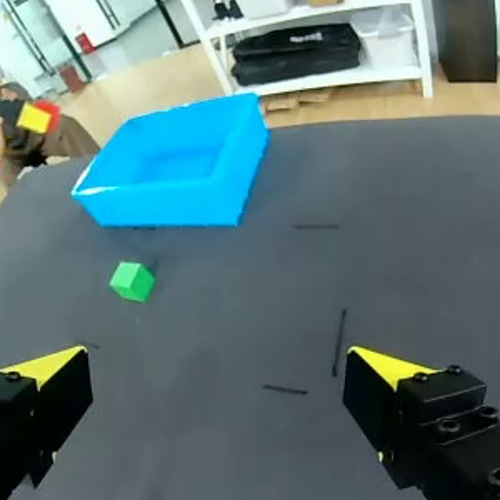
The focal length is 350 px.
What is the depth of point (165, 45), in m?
3.440
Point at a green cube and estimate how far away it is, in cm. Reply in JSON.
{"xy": [132, 280], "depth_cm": 35.4}
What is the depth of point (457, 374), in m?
0.073
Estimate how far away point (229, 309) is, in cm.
32.2
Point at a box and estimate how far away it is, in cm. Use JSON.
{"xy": [175, 162], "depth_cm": 51.8}
